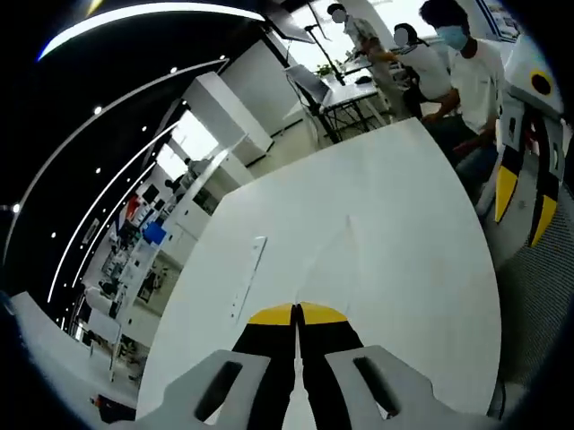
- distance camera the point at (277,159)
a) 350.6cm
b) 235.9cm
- a)
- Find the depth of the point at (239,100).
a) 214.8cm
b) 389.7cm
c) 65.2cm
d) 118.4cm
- b)
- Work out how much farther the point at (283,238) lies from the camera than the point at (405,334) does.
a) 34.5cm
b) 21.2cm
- a)
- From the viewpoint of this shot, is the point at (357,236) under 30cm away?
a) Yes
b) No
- b)
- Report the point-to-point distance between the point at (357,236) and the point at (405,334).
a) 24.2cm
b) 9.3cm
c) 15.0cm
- a)
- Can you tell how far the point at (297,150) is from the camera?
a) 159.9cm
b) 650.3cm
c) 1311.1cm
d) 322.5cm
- d)
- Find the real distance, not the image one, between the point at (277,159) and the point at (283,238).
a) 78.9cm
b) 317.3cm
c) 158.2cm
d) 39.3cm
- b)
